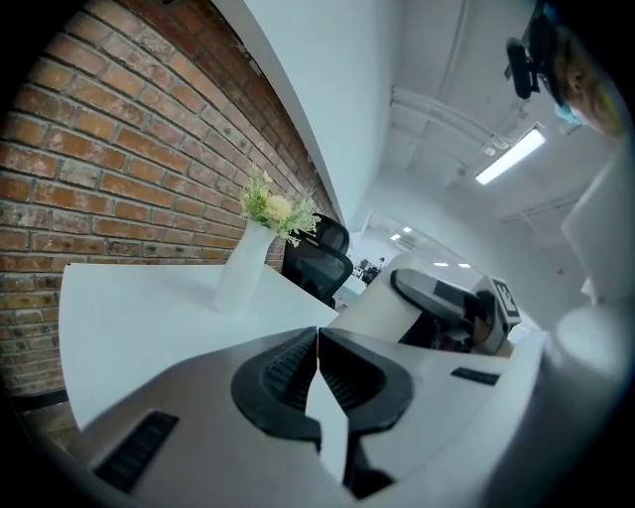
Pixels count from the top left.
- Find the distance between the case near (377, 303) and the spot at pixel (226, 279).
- Approximately 0.3 m.
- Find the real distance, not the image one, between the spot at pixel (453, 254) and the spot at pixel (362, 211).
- My estimate is 2.1 m.
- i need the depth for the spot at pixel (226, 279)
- Its depth is about 0.3 m.
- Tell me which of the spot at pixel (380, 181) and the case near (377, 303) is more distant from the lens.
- The spot at pixel (380, 181).
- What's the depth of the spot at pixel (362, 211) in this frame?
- 2.9 m from the camera.
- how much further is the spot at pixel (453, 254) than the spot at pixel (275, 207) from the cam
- 2.2 m more distance.
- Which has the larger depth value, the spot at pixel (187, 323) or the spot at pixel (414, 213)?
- The spot at pixel (414, 213) is further.
